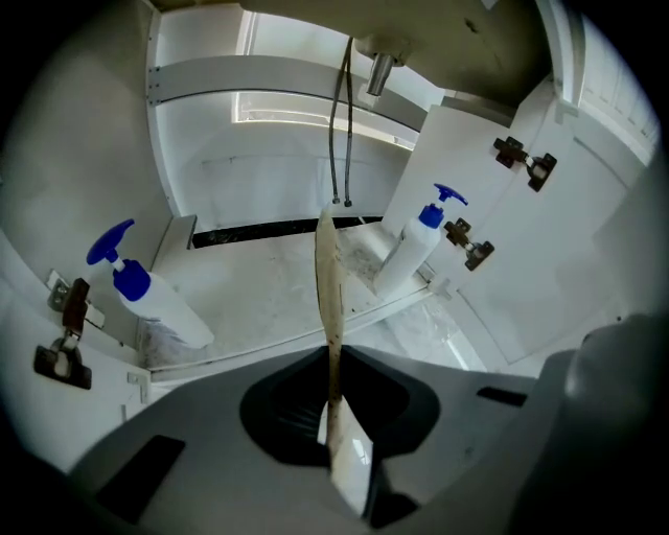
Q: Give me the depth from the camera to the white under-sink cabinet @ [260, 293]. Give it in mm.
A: 238 mm
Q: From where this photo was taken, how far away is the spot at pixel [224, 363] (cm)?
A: 16.5 cm
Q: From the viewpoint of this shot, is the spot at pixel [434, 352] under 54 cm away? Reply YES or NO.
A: YES
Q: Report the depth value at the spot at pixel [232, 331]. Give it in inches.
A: 7.5 in
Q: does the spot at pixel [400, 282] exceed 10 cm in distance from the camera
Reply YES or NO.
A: YES
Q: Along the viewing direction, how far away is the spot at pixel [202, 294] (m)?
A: 0.209 m
